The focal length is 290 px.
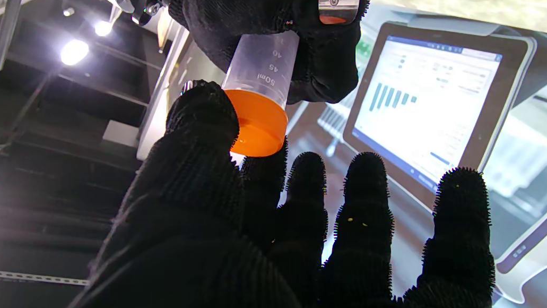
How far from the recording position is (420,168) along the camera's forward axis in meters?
0.64

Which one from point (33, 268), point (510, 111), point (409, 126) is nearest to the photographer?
point (510, 111)

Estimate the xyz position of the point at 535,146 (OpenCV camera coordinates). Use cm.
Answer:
(45.2, -1.2, 48.5)

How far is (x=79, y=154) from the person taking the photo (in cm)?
315.1

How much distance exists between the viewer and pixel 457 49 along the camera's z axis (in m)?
0.65

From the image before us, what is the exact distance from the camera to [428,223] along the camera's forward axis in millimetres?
588

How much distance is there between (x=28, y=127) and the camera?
3.15 meters

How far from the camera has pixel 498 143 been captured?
530 mm

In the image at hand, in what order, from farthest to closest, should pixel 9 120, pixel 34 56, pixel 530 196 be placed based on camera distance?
pixel 34 56 → pixel 9 120 → pixel 530 196

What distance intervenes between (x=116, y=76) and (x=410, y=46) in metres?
4.07

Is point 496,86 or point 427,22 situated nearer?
point 496,86

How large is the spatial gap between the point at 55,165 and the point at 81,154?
31.0cm

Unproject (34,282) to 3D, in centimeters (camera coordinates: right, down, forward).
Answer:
(-155.3, 83.6, 188.2)

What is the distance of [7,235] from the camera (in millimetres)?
2092

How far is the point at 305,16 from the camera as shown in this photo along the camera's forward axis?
0.11 metres

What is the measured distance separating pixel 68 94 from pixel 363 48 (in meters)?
4.04

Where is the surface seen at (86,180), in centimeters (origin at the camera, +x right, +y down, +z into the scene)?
(-184.7, 26.1, 289.7)

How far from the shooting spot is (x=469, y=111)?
59.1cm

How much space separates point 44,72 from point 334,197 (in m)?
4.22

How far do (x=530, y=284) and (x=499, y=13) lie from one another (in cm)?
42.8

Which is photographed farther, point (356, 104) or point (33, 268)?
point (33, 268)

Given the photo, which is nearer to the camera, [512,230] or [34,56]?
[512,230]

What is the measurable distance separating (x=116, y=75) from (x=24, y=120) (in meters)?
1.17
